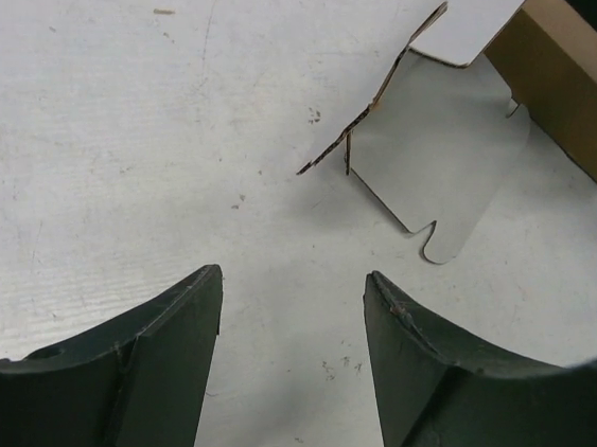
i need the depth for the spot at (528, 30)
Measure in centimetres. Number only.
29.0
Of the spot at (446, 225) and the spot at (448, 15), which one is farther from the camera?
spot at (446, 225)
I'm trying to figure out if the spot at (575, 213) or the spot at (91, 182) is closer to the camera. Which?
spot at (91, 182)
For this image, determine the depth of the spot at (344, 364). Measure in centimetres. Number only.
21.6
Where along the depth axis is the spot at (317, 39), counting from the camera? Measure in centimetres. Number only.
28.7
